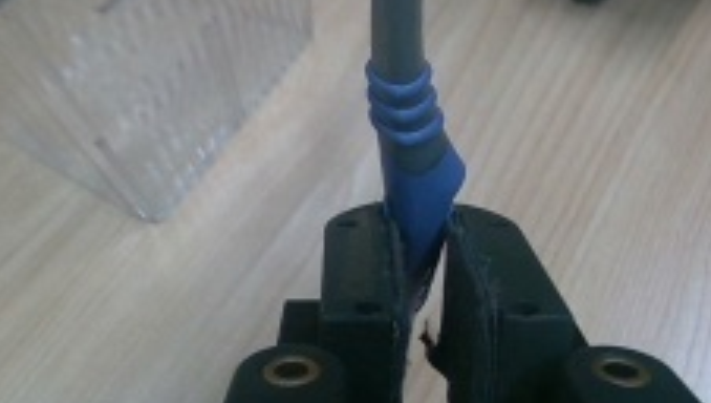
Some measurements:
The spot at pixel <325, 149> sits 24 centimetres from the camera.
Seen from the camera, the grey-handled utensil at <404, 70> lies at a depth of 9 centimetres.
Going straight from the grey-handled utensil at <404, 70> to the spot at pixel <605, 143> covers 16 centimetres.
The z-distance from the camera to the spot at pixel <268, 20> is 23 centimetres.
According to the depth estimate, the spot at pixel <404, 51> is 9 centimetres from the camera.
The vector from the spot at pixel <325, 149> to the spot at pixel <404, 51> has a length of 15 centimetres.
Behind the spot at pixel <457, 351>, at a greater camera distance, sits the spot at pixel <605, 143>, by 14 centimetres.
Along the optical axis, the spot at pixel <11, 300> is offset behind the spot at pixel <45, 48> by 7 centimetres.
